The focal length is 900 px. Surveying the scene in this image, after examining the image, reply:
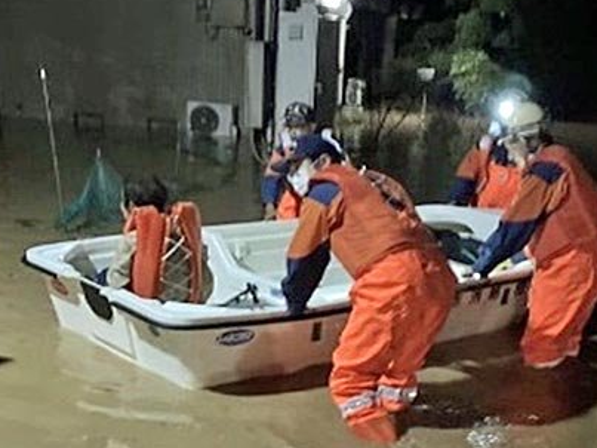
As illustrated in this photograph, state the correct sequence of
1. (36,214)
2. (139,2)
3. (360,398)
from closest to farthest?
(360,398)
(36,214)
(139,2)

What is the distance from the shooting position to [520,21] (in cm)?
2110

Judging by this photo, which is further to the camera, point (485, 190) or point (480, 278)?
point (485, 190)

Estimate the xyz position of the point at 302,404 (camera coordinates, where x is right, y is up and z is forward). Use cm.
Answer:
(3, -101, 507)

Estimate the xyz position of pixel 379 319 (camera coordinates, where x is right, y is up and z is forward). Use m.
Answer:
(0.41, -0.48, 4.51)

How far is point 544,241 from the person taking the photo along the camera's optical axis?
5.40 metres

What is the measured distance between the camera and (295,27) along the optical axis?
11.0m

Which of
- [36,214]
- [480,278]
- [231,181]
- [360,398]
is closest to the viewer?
[360,398]

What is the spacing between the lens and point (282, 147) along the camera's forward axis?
7189mm

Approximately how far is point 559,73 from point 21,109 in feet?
50.1

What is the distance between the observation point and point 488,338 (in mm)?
6137

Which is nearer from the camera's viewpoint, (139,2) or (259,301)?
(259,301)

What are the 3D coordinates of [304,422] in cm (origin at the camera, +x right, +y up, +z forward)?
(3, -107, 489)

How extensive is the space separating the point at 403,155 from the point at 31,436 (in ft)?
31.3

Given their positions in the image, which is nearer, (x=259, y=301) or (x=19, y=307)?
(x=259, y=301)

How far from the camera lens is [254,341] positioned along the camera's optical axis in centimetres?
501

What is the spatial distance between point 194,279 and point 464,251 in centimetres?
243

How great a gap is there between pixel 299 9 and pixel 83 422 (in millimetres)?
7662

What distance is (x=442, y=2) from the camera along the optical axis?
22965mm

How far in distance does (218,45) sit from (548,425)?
10.2 m

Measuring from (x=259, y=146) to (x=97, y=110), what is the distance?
356 centimetres

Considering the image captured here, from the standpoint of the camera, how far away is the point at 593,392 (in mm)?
5452

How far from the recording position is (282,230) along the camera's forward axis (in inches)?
260
